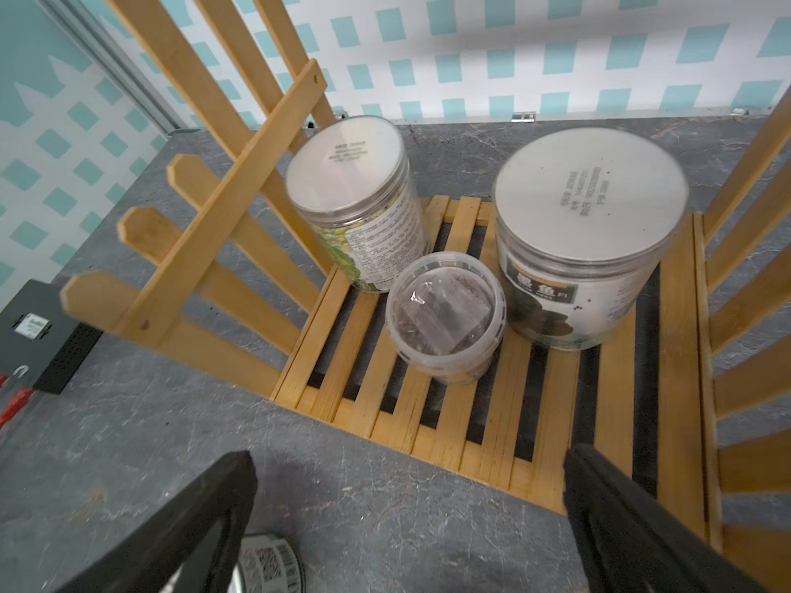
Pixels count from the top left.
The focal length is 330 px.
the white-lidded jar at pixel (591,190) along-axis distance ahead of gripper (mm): 102
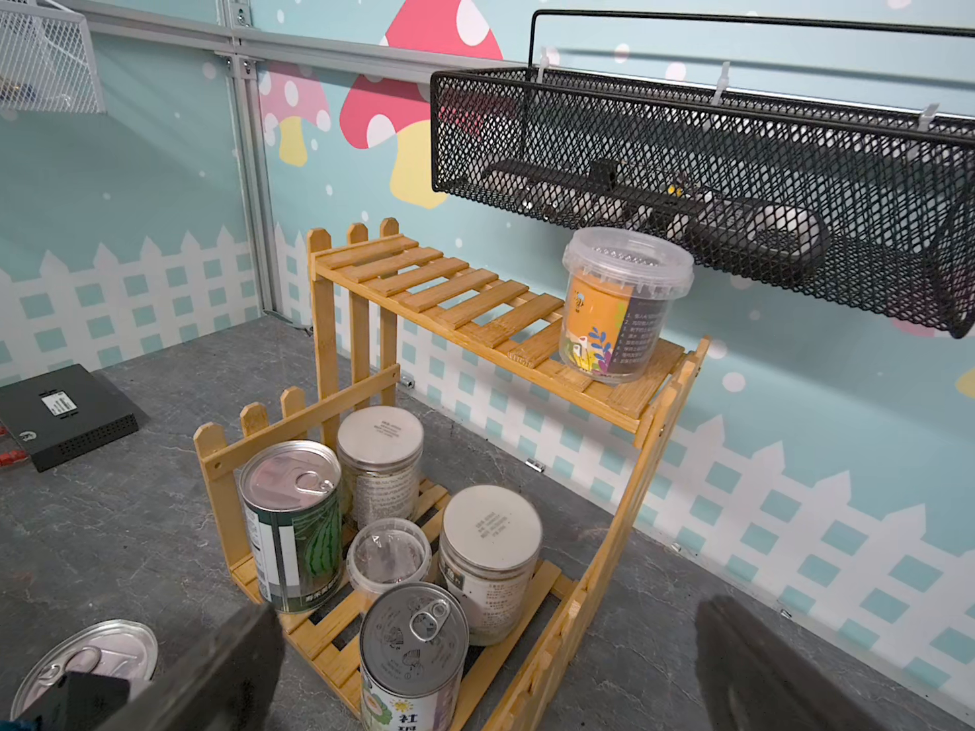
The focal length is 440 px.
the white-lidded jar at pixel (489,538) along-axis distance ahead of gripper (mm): 208
